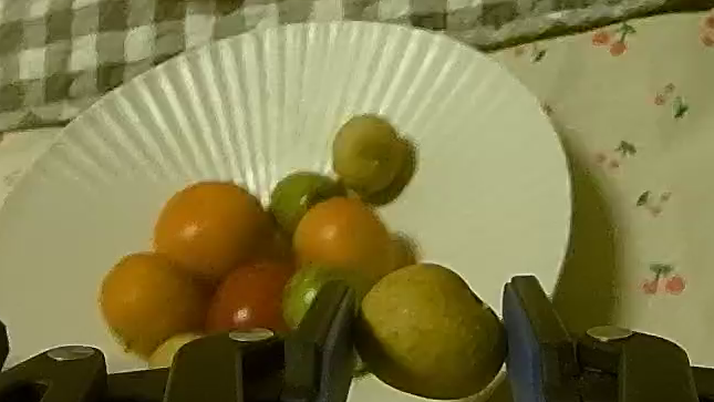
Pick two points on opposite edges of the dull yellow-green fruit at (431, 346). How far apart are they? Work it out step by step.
Actual size ≈ 2.2 cm
Edge pixels: (431, 264), (431, 399)
Apparent size = 399 - 264 = 135 px
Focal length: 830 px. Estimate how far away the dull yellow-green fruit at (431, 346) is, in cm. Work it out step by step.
Depth = focal length × actual size / apparent size = 830 × 2.2 / 135 = 13.5 cm
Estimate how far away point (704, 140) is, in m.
0.300
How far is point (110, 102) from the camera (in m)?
0.325
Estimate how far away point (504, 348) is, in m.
0.128
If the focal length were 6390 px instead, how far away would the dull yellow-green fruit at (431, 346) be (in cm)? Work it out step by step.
Depth = focal length × actual size / apparent size = 6390 × 2.2 / 135 = 104.1 cm
